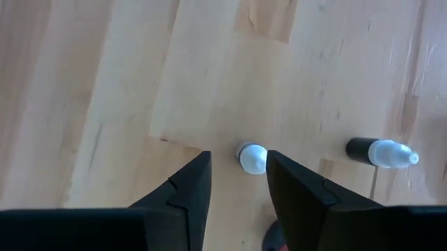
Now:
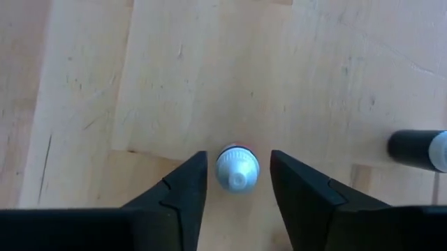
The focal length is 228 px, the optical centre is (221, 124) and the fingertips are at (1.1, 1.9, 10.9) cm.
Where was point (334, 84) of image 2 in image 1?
[313, 102]
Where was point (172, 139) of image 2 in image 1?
[195, 132]
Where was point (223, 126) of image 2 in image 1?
[233, 125]
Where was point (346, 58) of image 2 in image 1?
[322, 84]
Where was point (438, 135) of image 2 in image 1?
[380, 142]
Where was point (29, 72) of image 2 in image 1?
[87, 74]
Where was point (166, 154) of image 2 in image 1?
[190, 143]
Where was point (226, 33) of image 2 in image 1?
[240, 58]
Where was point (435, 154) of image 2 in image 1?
[373, 154]
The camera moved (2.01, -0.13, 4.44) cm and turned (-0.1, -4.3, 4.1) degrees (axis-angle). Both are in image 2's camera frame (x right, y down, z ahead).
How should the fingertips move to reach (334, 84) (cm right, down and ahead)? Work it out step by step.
In image 1: (313, 102)
Lens distortion: small
Corrected for the turn = (313, 102) rotated by (0.1, 4.3, -4.1) degrees = (332, 93)
Shift in y = 93 - 84 = 9 px, too small to triangulate
Depth by eye ≈ 11.9 cm
Right of the camera = (x - centre x) * depth / focal length = (334 - 221) * 11.9 / 228 = 5.9 cm
Down from the camera = (y - centre y) * depth / focal length = (84 - 124) * 11.9 / 228 = -2.1 cm
Offset = (right, down, depth) - fingertips = (5.9, -2.1, 11.9) - (1.1, 1.9, 10.9) = (4.8, -4.0, 1.0) cm
Between the fingers? no
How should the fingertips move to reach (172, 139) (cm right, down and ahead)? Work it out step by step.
In image 1: (195, 132)
Lens distortion: small
Corrected for the turn = (195, 132) rotated by (0.1, 4.3, -4.1) degrees = (213, 133)
Shift in x = 213 - 172 = 41 px
Pixels from centre = 213 - 221 = -8 px
Depth = (focal length * move right - pixels from centre * move ahead) / shift = (228 * 2.01 - (-8) * 4.44) / 41 = (458.28 - (-35.52)) / 41 = 493.8 / 41 = 12.0 cm
Right of the camera = (x - centre x) * depth / focal length = (172 - 221) * 12.0 / 228 = -2.6 cm
Down from the camera = (y - centre y) * depth / focal length = (139 - 124) * 12.0 / 228 = 0.8 cm
Offset = (right, down, depth) - fingertips = (-2.6, 0.8, 12.0) - (1.1, 1.9, 10.9) = (-3.7, -1.1, 1.1) cm
Between the fingers? maybe
